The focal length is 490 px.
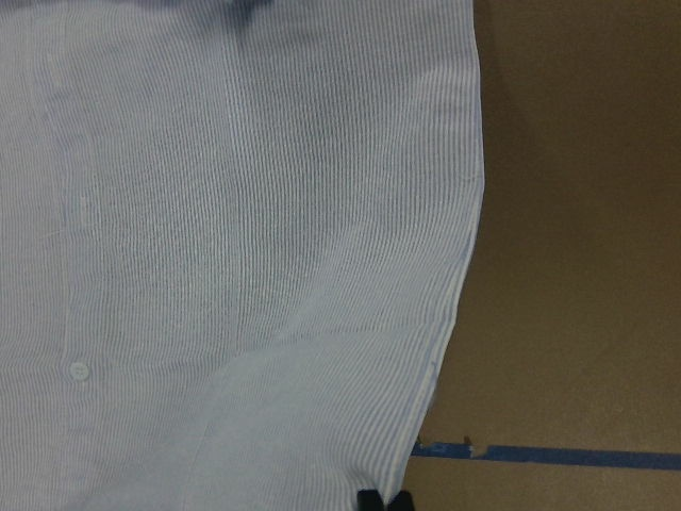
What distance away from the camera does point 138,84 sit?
312 mm

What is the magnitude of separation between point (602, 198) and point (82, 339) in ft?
1.131

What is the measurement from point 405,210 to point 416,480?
0.560 ft

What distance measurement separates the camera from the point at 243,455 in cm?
23.3

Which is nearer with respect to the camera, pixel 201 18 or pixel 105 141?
pixel 201 18

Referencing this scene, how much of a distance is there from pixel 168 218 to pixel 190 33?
0.378 feet

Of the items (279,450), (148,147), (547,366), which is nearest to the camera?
(279,450)

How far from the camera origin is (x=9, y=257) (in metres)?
0.354

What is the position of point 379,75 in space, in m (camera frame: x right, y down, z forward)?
(0.021, -0.099, 0.274)

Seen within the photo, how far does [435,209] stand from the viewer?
0.885 feet

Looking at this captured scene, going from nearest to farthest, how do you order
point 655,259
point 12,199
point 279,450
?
point 279,450
point 655,259
point 12,199

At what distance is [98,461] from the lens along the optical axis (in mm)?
334

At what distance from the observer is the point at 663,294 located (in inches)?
10.18

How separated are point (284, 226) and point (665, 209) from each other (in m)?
0.207

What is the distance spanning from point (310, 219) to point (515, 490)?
203mm

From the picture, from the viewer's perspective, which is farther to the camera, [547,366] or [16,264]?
[16,264]

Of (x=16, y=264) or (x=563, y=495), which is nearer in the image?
(x=563, y=495)

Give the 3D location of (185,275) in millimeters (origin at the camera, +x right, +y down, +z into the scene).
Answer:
(-103, 14, 324)

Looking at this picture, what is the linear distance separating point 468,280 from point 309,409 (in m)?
0.120

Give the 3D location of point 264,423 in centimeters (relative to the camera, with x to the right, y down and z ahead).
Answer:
(-3.8, 8.2, 23.9)

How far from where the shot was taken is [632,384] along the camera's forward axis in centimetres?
27.0

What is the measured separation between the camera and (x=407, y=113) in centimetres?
27.2

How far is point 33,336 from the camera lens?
1.168ft
